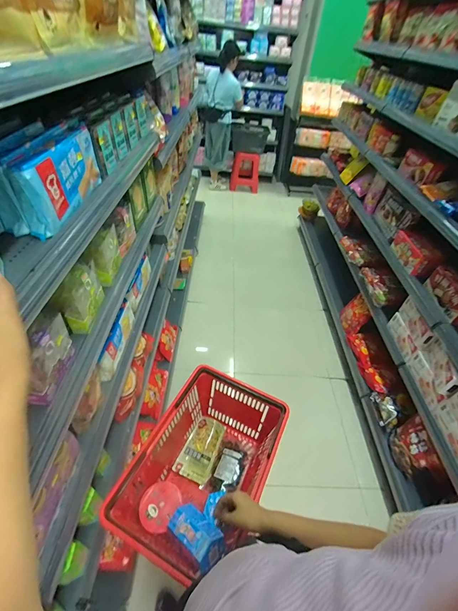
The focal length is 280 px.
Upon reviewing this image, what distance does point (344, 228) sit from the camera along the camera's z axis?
6.489 ft

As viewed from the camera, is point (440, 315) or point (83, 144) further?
point (440, 315)

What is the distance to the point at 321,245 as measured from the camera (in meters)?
2.224

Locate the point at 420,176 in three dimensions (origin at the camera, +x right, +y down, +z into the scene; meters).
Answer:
(0.886, -0.595, 1.315)

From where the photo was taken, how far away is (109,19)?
1.865ft

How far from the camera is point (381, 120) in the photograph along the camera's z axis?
5.127 feet

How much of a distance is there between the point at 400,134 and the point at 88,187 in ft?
4.972

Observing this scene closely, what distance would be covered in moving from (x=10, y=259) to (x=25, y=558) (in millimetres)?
395

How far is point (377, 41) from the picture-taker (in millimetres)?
1707

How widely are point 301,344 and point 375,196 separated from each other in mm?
1057

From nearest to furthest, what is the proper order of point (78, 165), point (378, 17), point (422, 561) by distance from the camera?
point (422, 561)
point (78, 165)
point (378, 17)

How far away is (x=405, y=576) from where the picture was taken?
0.720 feet

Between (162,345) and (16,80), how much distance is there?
1210 mm

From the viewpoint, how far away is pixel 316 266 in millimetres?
2082

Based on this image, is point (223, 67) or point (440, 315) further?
point (223, 67)

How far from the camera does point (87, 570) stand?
2.415 ft

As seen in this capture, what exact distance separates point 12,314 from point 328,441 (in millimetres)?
1500

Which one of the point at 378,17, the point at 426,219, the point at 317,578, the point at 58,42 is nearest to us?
the point at 317,578

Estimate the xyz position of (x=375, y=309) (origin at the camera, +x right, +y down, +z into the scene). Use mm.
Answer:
(753, 23, 1461)

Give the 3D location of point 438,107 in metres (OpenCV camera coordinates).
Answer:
(0.975, -0.919, 1.324)

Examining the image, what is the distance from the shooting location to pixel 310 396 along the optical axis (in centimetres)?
159.7

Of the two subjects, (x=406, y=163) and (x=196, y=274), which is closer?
(x=406, y=163)

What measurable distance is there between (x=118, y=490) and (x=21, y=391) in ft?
1.714
